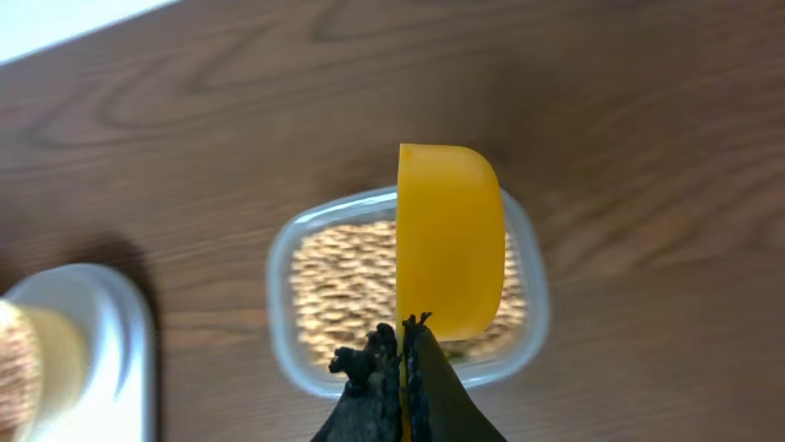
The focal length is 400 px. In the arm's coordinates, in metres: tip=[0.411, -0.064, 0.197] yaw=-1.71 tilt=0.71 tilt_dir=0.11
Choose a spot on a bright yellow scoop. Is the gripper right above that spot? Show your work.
Bright yellow scoop: pixel (450, 213)
Spot straight below the gripper: (449, 336)
Error right in the picture ≈ 0.015 m
Error up in the picture ≈ 0.040 m
Picture right, in the arm's axes = (cos(yaw), sin(yaw)) = (cos(-1.71), sin(-1.71)) = (-0.139, -0.990)
Picture up, in the arm's axes = (-sin(yaw), cos(yaw)) = (0.990, -0.139)
Move = error right × picture right + error up × picture up = 0.015 × (-0.139, -0.990) + 0.040 × (0.990, -0.139) = (0.038, -0.020) m
New position = tip + move = (0.411, -0.064) + (0.038, -0.020) = (0.449, -0.084) m
Distance to move = √(0.038² + (-0.020)²) = 0.043 m
Lined up (within 0.02 m)? 0.043 ≥ 0.02, so no
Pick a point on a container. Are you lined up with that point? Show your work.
Container: pixel (366, 208)
Spot straight below the gripper: (449, 336)
Error right in the picture ≈ -0.045 m
Error up in the picture ≈ 0.079 m
Picture right, in the arm's axes = (cos(yaw), sin(yaw)) = (cos(-1.71), sin(-1.71)) = (-0.139, -0.990)
Picture up, in the arm's axes = (-sin(yaw), cos(yaw)) = (0.990, -0.139)
Move = error right × picture right + error up × picture up = -0.045 × (-0.139, -0.990) + 0.079 × (0.990, -0.139) = (0.084, 0.034) m
New position = tip + move = (0.411, -0.064) + (0.084, 0.034) = (0.495, -0.030) m
Distance to move = √(0.084² + 0.034²) = 0.091 m
Lined up (within 0.02 m)? 0.091 ≥ 0.02, so no
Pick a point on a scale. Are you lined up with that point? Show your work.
Scale: pixel (86, 290)
Spot straight below the gripper: (449, 336)
Error right in the picture ≈ -0.287 m
Error up in the picture ≈ 0.032 m
Picture right, in the arm's axes = (cos(yaw), sin(yaw)) = (cos(-1.71), sin(-1.71)) = (-0.139, -0.990)
Picture up, in the arm's axes = (-sin(yaw), cos(yaw)) = (0.990, -0.139)
Move = error right × picture right + error up × picture up = -0.287 × (-0.139, -0.990) + 0.032 × (0.990, -0.139) = (0.072, 0.280) m
New position = tip + move = (0.411, -0.064) + (0.072, 0.280) = (0.483, 0.216) m
Distance to move = √(0.072² + 0.280²) = 0.289 m
Lined up (within 0.02 m)? 0.289 ≥ 0.02, so no
